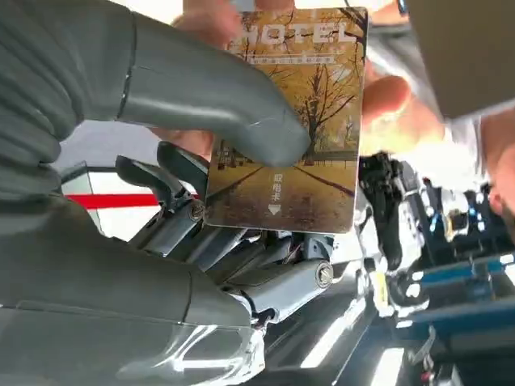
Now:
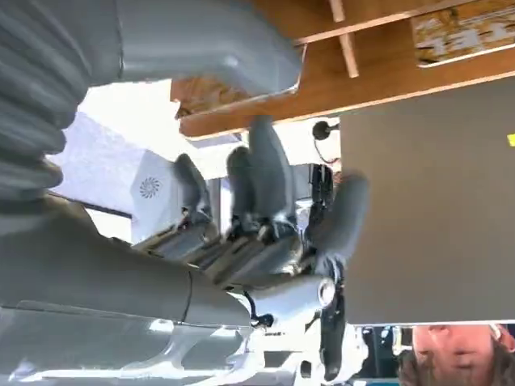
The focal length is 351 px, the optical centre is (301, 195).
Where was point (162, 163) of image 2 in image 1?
hidden
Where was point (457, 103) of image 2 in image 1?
out of view
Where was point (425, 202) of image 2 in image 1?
out of view
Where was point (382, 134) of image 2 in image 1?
out of view
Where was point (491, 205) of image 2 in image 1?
out of view
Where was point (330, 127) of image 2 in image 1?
out of view
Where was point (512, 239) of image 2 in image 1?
out of view
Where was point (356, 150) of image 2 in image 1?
out of view
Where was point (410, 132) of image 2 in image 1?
out of view
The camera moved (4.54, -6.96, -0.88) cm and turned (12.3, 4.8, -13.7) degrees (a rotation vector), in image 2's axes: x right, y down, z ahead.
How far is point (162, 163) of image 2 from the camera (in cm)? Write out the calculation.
Match in image 1: hidden, so can't triangulate
Depth by eye ≈ 154.9 cm
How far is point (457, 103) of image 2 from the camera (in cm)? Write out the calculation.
Match in image 1: out of view, so can't triangulate
Depth by eye ≈ 31.2 cm
